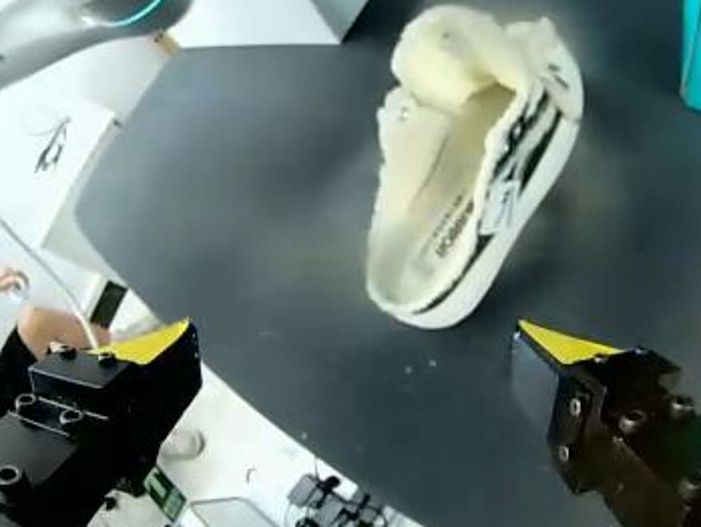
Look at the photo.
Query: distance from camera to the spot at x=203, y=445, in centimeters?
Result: 125.3 cm
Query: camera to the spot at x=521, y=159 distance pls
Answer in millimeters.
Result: 250 mm
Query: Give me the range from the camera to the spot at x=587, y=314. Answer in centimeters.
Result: 25.5 cm
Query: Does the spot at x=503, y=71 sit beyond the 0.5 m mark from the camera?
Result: No
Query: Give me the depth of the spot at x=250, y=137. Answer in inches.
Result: 18.3 in
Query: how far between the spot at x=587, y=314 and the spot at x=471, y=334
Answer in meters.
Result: 0.083 m
